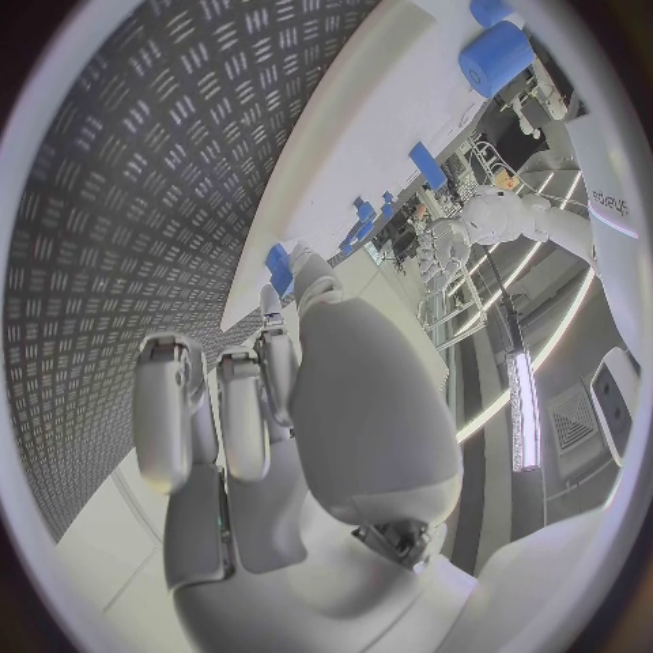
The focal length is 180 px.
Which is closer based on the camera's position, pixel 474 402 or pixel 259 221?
pixel 259 221

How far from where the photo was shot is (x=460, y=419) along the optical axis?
1973mm

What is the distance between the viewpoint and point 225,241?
86 millimetres

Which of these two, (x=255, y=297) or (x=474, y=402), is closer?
(x=255, y=297)

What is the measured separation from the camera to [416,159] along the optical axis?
0.12 m

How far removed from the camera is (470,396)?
6.781 feet

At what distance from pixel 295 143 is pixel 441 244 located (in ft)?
1.33

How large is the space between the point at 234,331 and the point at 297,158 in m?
0.19

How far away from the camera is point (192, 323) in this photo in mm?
117

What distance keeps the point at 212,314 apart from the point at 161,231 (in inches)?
3.76

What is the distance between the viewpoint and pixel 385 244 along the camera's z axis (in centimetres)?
175.4

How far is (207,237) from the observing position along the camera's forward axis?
0.07 metres

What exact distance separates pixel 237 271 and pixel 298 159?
7.4 centimetres

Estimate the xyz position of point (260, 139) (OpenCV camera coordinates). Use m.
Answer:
(-0.023, -0.057, 0.054)

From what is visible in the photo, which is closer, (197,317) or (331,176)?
(331,176)

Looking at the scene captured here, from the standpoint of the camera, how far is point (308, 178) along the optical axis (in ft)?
0.23

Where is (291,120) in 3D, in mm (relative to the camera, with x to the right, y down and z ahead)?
(-11, -66, 56)

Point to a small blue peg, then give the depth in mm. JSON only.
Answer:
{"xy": [278, 263], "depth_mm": 121}
